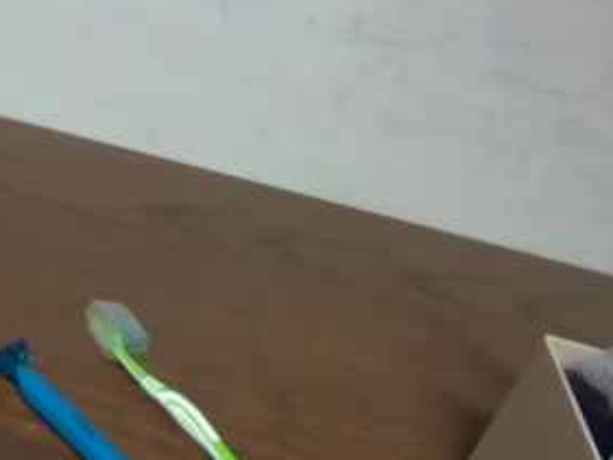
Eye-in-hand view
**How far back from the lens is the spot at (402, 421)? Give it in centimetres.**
40.3cm

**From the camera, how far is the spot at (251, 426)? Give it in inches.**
14.1in

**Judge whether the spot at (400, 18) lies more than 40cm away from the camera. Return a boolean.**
True

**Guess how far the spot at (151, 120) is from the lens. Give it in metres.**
0.607m

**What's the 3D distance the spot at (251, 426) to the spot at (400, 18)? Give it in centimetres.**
35.6cm

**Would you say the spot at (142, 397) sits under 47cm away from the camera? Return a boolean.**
True

